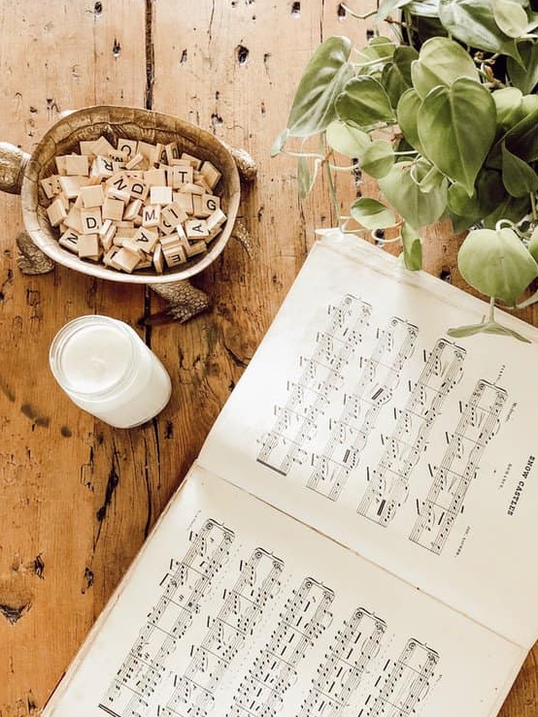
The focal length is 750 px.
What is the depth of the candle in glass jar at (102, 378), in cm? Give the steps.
Endpoints: (67, 323), (150, 421)
True size ≈ 14.2 cm
Size in pixels = √((150 − 67)² + (421 − 323)²) = 128 px
Distance from the camera = focal length × true size ÷ size in pixels = 750 × 14.2 ÷ 128 = 83.2 cm
